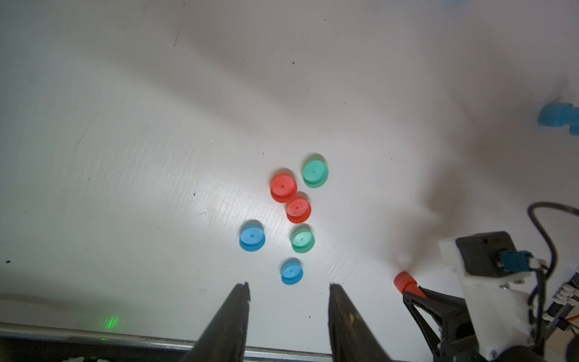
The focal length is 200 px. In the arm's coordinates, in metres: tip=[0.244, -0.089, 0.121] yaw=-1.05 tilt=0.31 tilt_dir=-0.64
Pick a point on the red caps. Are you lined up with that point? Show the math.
Red caps: pixel (283, 186)
Going straight down, the gripper lands at: (255, 196)
Offset right in the image: about 0.027 m
Offset up in the image: about 0.007 m
Image right, in the arm's axes = (cos(yaw), sin(yaw)) = (cos(-1.05), sin(-1.05)) = (0.498, -0.867)
Image up, in the arm's axes = (-sin(yaw), cos(yaw)) = (0.867, 0.498)
Move = offset right * image right + offset up * image up = 0.027 * (0.498, -0.867) + 0.007 * (0.867, 0.498) = (0.020, -0.020) m
Goal = tip + move = (0.244, -0.089) + (0.020, -0.020) = (0.264, -0.109) m
Length of the move = sqrt(0.020^2 + (-0.020)^2) = 0.028 m
Lined up (within 0.02 m)? 0.028 >= 0.02, so no
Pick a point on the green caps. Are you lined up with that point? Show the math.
Green caps: pixel (314, 173)
Going straight down, the gripper lands at: (255, 196)
Offset right in the image: about 0.059 m
Offset up in the image: about 0.018 m
Image right, in the arm's axes = (cos(yaw), sin(yaw)) = (cos(-1.05), sin(-1.05)) = (0.498, -0.867)
Image up, in the arm's axes = (-sin(yaw), cos(yaw)) = (0.867, 0.498)
Move = offset right * image right + offset up * image up = 0.059 * (0.498, -0.867) + 0.018 * (0.867, 0.498) = (0.045, -0.042) m
Goal = tip + move = (0.244, -0.089) + (0.045, -0.042) = (0.289, -0.131) m
Length of the move = sqrt(0.045^2 + (-0.042)^2) = 0.062 m
Lined up (within 0.02 m)? 0.062 >= 0.02, so no
